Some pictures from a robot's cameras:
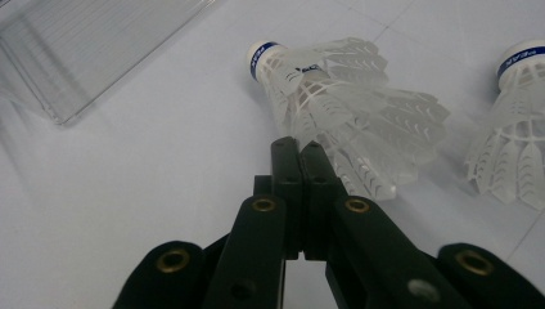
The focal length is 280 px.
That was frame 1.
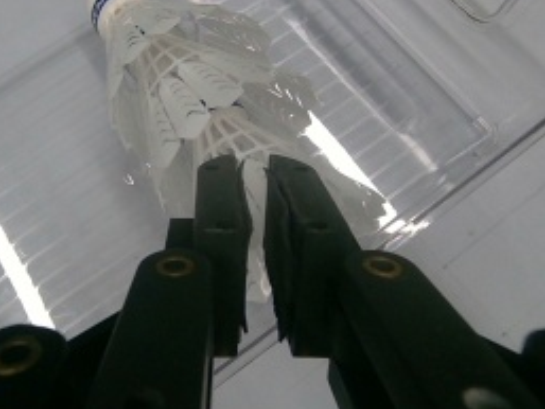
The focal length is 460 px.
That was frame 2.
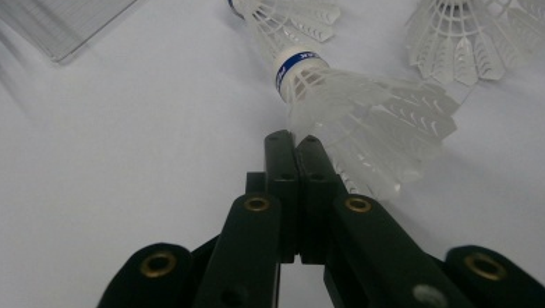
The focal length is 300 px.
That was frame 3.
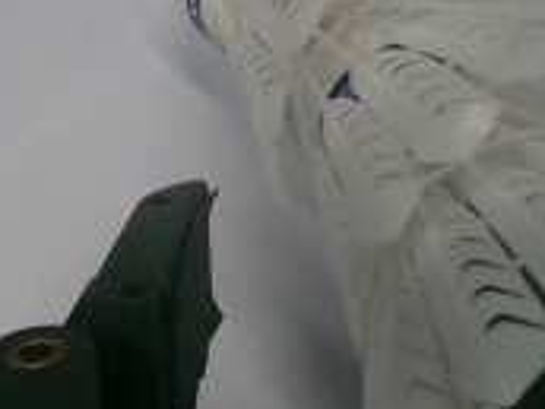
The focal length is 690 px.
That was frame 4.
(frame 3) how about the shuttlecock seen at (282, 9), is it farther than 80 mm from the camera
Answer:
yes
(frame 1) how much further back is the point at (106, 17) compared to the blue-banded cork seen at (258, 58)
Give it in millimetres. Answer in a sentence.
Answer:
Relative to the blue-banded cork seen at (258, 58), the point at (106, 17) is further back by 71 mm.
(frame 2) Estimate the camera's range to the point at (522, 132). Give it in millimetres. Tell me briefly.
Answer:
The depth of the point at (522, 132) is 199 mm.
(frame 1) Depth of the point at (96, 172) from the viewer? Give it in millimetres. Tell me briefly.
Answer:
The point at (96, 172) is at a depth of 178 mm.
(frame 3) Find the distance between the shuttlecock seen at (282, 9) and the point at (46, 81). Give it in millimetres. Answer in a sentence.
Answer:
The distance from the shuttlecock seen at (282, 9) to the point at (46, 81) is 185 mm.
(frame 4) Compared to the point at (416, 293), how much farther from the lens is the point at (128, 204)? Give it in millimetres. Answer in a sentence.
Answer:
The depth of the point at (128, 204) exceeds that of the point at (416, 293) by 66 mm.
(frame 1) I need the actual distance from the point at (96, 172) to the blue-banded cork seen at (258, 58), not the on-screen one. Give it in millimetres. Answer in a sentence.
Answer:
Measured in 3D, the distance from the point at (96, 172) to the blue-banded cork seen at (258, 58) is 126 mm.
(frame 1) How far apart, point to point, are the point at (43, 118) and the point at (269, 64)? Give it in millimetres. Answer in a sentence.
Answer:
As the crow flies, the point at (43, 118) to the point at (269, 64) is 175 mm.
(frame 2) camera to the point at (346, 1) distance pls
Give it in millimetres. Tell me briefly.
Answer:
The point at (346, 1) is at a depth of 213 mm.
